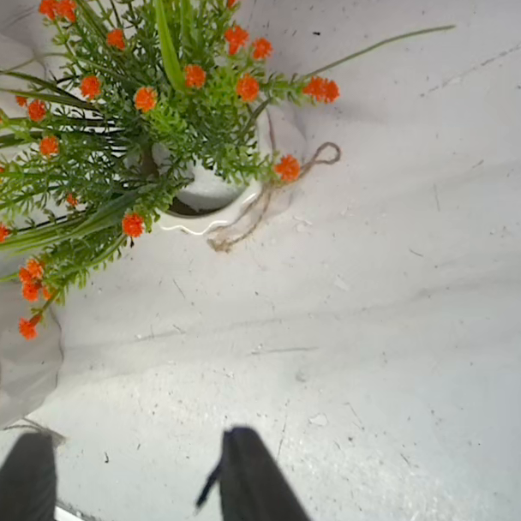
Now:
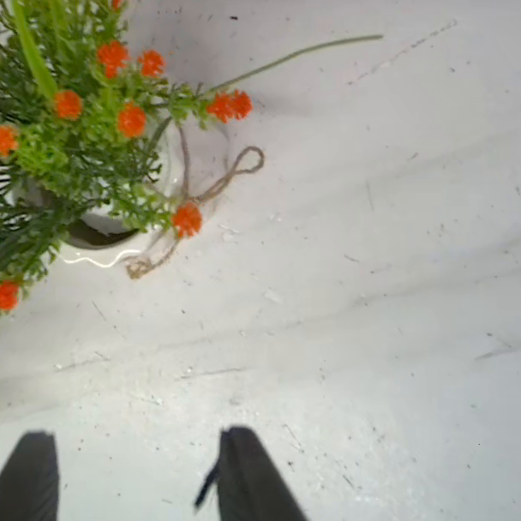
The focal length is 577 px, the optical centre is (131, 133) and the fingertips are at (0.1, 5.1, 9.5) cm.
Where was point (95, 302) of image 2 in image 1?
[176, 280]
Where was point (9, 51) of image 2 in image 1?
[135, 41]
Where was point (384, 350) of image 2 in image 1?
[444, 339]
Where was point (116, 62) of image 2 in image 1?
[238, 42]
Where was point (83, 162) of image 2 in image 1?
[194, 131]
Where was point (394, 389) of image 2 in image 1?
[453, 376]
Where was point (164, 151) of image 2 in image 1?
[258, 132]
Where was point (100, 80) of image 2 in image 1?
[217, 61]
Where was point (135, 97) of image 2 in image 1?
[250, 72]
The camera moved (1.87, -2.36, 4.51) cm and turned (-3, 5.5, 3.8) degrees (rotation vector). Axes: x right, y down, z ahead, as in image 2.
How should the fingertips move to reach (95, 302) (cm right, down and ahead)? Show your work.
In image 1: (176, 280)
Lens distortion: small
Without the rotation = (176, 280) rotated by (3, -5.5, -3.8) degrees = (129, 246)
Shift in y = 246 − 302 = -56 px
Pixels from centre = 246 − 133 = 113 px
Depth = (focal length × move down − pixels from centre × move ahead) ÷ shift = (577 × (-2.36) − 113 × 4.51) ÷ (-56) = (-1361.72 − 509.63) ÷ (-56) = -1871.35 ÷ (-56) = 33.4 cm
Right of the camera ≈ -2.1 cm
Down from the camera ≈ 9.1 cm
From the fingertips = (right, down, depth) − fingertips = (-2.1, 9.1, 33.4) − (0.1, 5.1, 9.5) = (-2.2, 4.0, 23.9) cm
Would closing now pinch that exact spot? no
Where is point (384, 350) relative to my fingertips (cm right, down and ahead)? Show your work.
In image 1: (444, 339)
Lens distortion: small
Without the rotation = (444, 339) rotated by (3, -5.5, -3.8) degrees = (382, 279)
Shift in y = 279 − 350 = -71 px
Pixels from centre = 279 − 133 = 146 px
Depth = (focal length × move down − pixels from centre × move ahead) ÷ shift = (577 × (-2.36) − 146 × 4.51) ÷ (-71) = (-1361.72 − 658.46) ÷ (-71) = -2020.18 ÷ (-71) = 28.5 cm
Right of the camera ≈ 12.5 cm
Down from the camera ≈ 10.0 cm
From the fingertips = (right, down, depth) − fingertips = (12.5, 10.0, 28.5) − (0.1, 5.1, 9.5) = (12.4, 4.9, 19.0) cm
Would closing now pinch that exact spot? no
